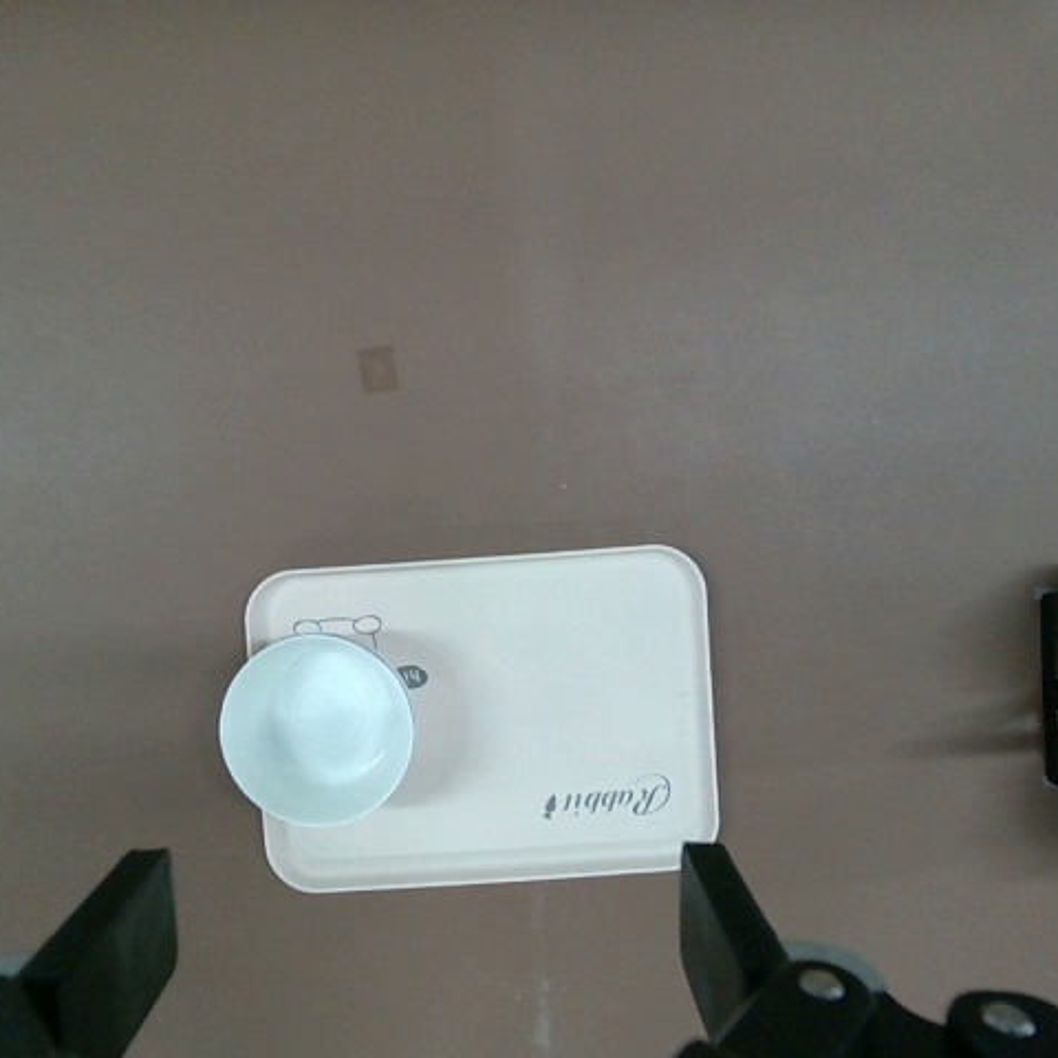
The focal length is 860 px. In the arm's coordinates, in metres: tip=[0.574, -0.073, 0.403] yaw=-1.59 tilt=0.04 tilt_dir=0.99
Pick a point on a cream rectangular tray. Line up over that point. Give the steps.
Cream rectangular tray: at (554, 671)
Spot straight below the gripper: (490, 589)
Gap right in the image ≈ 0.041 m
Gap up in the image ≈ -0.056 m
Image right, in the arm's axes = (cos(yaw), sin(yaw)) = (cos(-1.59), sin(-1.59)) = (-0.019, -1.000)
Image up, in the arm's axes = (-sin(yaw), cos(yaw)) = (1.000, -0.019)
Move = gap right · image right + gap up · image up = 0.041 · (-0.019, -1.000) + (-0.056) · (1.000, -0.019) = (-0.057, -0.040) m
Target = tip + move = (0.574, -0.073) + (-0.057, -0.040) = (0.517, -0.113) m
Length of the move = √((-0.057)² + (-0.040)²) = 0.070 m
Lined up before the move (within 0.02 m)? 0.070 ≥ 0.02, so no
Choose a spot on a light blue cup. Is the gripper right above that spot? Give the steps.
Light blue cup: at (314, 721)
Spot straight below the gripper: (490, 589)
Gap right in the image ≈ -0.118 m
Gap up in the image ≈ -0.083 m
Image right, in the arm's axes = (cos(yaw), sin(yaw)) = (cos(-1.59), sin(-1.59)) = (-0.019, -1.000)
Image up, in the arm's axes = (-sin(yaw), cos(yaw)) = (1.000, -0.019)
Move = gap right · image right + gap up · image up = -0.118 · (-0.019, -1.000) + (-0.083) · (1.000, -0.019) = (-0.081, 0.120) m
Target = tip + move = (0.574, -0.073) + (-0.081, 0.120) = (0.493, 0.047) m
Length of the move = √((-0.081)² + 0.120²) = 0.145 m
Lined up (within 0.02 m)? 0.145 ≥ 0.02, so no
